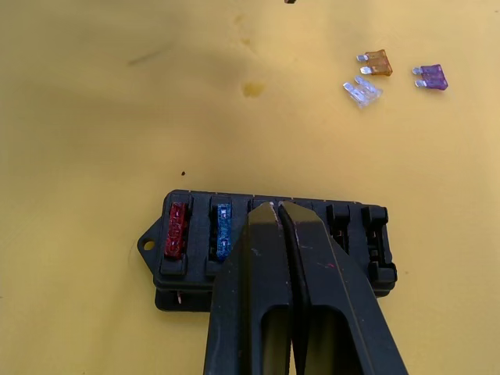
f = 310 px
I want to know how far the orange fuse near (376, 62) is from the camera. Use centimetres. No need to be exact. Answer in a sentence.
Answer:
The depth of the orange fuse near (376, 62) is 19 centimetres.
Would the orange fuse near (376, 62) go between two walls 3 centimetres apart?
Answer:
yes
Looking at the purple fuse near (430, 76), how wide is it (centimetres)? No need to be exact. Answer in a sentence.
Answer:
The purple fuse near (430, 76) measures 2 centimetres across.
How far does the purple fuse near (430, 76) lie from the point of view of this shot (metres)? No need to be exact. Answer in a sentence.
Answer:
The purple fuse near (430, 76) has a depth from the camera of 0.20 metres.
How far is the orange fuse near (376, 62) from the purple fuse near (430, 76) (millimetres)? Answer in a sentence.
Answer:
The segment joining the orange fuse near (376, 62) and the purple fuse near (430, 76) has a length of 37 millimetres.
